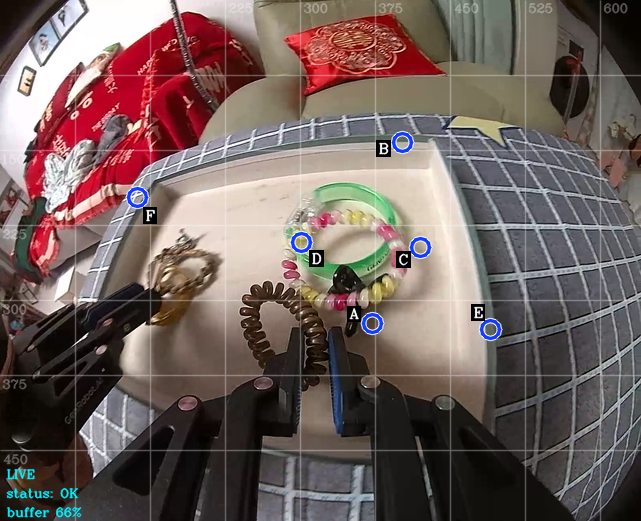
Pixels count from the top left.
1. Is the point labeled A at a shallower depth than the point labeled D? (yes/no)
Yes
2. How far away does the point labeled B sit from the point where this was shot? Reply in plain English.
From where the picture was taken, the point labeled B is about 16.8 cm away.
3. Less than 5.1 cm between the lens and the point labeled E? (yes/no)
No
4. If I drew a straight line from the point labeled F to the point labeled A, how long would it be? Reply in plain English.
The distance separating the point labeled F and the point labeled A is roughly 36.0 cm.
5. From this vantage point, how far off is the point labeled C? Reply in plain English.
The depth of the point labeled C is 15.5 cm.
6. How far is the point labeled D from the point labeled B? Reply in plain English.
Measured in 3D, the distance from the point labeled D to the point labeled B is 11.6 cm.
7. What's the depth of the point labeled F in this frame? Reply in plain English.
In camera coordinates, the point labeled F has a depth of 28.6 cm.
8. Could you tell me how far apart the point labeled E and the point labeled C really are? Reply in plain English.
A straight line from the point labeled E to the point labeled C would be 7.7 cm long.
